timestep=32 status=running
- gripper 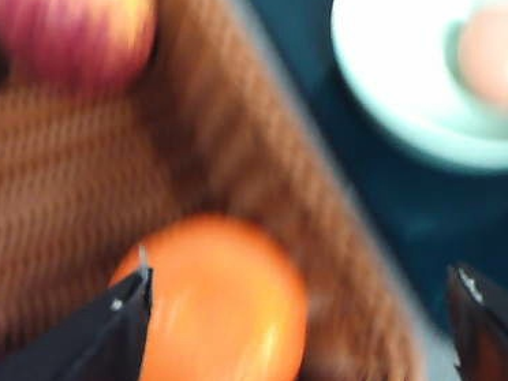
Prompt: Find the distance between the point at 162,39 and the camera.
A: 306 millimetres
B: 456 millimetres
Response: A

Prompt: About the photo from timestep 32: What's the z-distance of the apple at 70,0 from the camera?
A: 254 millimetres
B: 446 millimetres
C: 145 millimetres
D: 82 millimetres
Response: A

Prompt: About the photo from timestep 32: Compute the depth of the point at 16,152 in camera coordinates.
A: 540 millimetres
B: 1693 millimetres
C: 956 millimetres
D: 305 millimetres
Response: D

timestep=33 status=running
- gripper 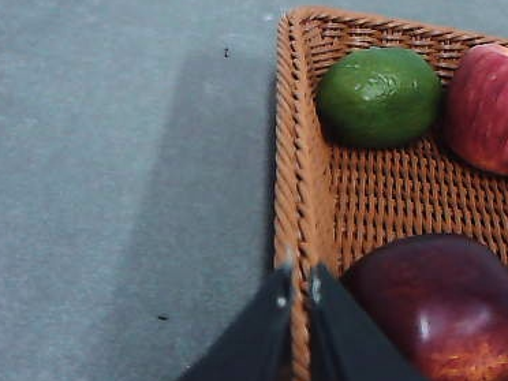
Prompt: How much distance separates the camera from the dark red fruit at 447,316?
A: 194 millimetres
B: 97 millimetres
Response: A

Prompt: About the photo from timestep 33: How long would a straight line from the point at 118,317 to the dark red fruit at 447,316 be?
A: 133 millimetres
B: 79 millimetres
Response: A

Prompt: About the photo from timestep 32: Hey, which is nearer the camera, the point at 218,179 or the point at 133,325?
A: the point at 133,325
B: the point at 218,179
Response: A

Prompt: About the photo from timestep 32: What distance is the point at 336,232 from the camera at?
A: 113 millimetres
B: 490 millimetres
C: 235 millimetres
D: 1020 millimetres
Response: C

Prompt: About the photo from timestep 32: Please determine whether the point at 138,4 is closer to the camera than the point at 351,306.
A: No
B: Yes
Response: A

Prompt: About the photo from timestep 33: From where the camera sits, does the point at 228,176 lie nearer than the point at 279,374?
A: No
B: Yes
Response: A

